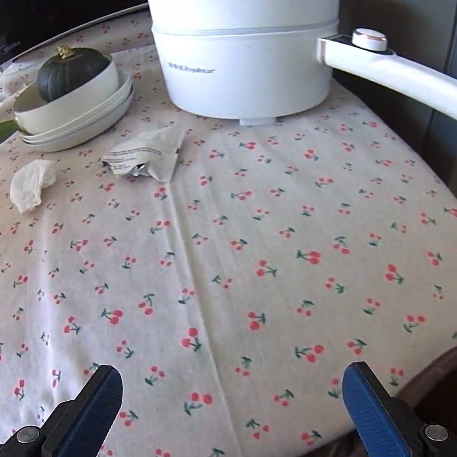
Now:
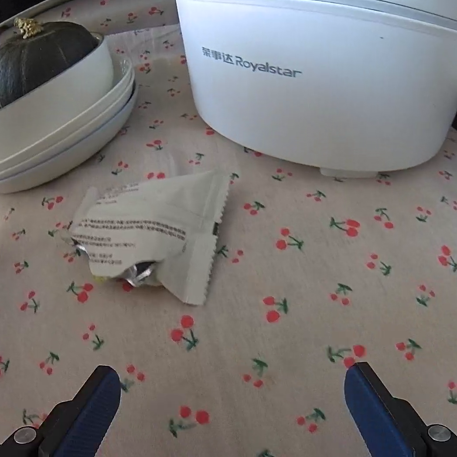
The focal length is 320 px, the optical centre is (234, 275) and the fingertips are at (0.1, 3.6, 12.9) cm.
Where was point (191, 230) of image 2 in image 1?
[165, 151]
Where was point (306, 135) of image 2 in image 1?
[225, 102]
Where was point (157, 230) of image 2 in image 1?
[147, 151]
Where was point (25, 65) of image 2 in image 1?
[67, 75]
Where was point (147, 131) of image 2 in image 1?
[141, 113]
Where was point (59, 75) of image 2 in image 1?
[87, 82]
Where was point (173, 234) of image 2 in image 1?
[156, 152]
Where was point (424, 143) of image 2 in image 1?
[300, 98]
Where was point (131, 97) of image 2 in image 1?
[130, 94]
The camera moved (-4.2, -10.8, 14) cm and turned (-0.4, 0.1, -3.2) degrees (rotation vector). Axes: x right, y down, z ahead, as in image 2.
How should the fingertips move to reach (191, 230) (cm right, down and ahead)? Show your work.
In image 1: (165, 151)
Lens distortion: too large to triangulate
Estimated depth ≈ 16.4 cm
Right of the camera = (x − centre x) × depth / focal length = (191 − 234) × 16.4 / 320 = -2.2 cm
Down from the camera = (y − centre y) × depth / focal length = (230 − 275) × 16.4 / 320 = -2.3 cm
Offset = (right, down, depth) − fingertips = (-2.2, -2.3, 16.4) − (0.1, 3.6, 12.9) = (-2.3, -5.9, 3.5) cm
If I closed now, would that point be between the fingertips? no
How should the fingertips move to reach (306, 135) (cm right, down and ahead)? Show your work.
In image 1: (225, 102)
Lens distortion: too large to triangulate
Estimated depth ≈ 16.8 cm
Right of the camera ≈ 4.1 cm
Down from the camera ≈ -8.0 cm
Offset = (right, down, depth) − fingertips = (4.1, -8.0, 16.8) − (0.1, 3.6, 12.9) = (4.0, -11.6, 3.9) cm
If I closed now, would that point be between the fingertips? no
